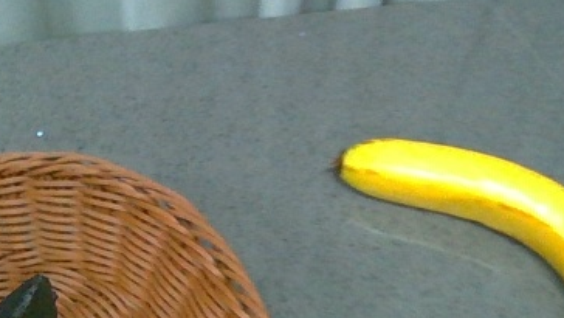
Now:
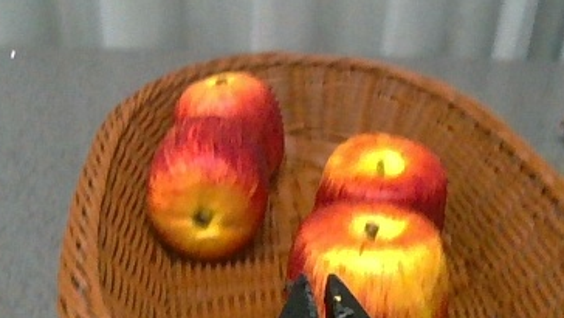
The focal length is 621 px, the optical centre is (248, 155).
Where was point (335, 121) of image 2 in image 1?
[45, 239]
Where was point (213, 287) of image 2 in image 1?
out of view
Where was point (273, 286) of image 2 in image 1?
out of view
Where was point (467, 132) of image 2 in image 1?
[203, 290]
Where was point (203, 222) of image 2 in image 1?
out of view
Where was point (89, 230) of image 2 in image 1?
out of view
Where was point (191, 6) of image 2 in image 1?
out of view
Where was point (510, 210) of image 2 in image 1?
out of view
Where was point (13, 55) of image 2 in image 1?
out of view
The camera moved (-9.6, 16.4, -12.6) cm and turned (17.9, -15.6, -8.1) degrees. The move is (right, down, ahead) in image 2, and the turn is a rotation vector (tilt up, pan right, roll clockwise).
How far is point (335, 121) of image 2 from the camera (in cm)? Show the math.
Match in image 1: (45, 239)
Lens distortion: small
With the camera's turn undone = (45, 239) rotated by (-17.9, 15.6, 8.1) degrees = (188, 422)
Shift in y = 422 - 121 = 301 px
Pixels from centre = 422 - 155 = 267 px
Depth = (focal length * move down - pixels from centre * move ahead) / shift = (621 * 16.4 - 267 * (-12.6)) / 301 = (10184.4 - (-3364.2)) / 301 = 13548.6 / 301 = 45.0 cm
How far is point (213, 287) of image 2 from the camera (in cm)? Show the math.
Match in image 1: out of view, so can't triangulate
Depth: about 31.8 cm
